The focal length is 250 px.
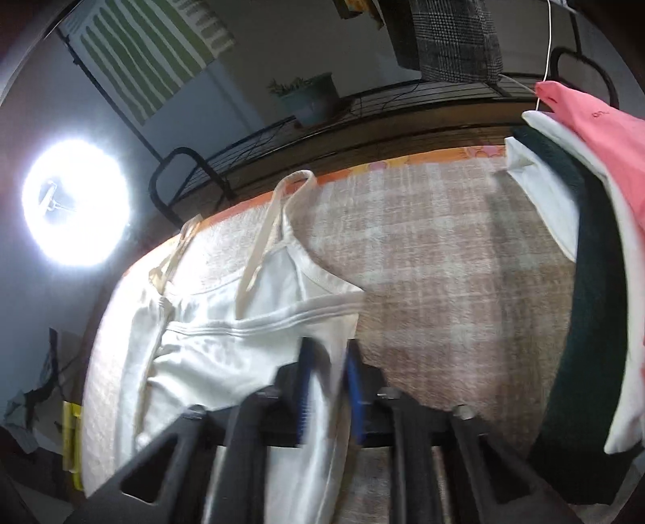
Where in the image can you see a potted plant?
[311, 99]

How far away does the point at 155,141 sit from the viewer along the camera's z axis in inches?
28.68

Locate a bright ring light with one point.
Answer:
[75, 202]

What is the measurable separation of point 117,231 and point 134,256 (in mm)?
82

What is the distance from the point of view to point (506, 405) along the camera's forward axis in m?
0.074

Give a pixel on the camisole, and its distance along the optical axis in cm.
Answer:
[250, 347], 14.6 cm

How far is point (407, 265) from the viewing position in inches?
5.32

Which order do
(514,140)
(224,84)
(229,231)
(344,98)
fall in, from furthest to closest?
(224,84) → (344,98) → (229,231) → (514,140)

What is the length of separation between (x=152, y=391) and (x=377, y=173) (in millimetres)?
281

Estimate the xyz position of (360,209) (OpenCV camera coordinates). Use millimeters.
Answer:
(27, -51, 176)

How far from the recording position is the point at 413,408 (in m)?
0.068

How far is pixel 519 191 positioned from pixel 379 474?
186mm

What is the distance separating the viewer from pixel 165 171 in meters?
0.774

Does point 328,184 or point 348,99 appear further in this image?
point 348,99

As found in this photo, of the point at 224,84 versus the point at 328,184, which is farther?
the point at 224,84

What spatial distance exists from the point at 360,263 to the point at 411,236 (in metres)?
0.036

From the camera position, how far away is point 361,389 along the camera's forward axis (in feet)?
0.269

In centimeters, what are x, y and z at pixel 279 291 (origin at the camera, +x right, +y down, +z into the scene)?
(-3.0, 0.8, 16.4)

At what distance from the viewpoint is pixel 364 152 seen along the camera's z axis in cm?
76.4

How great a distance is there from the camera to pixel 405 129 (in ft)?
2.264
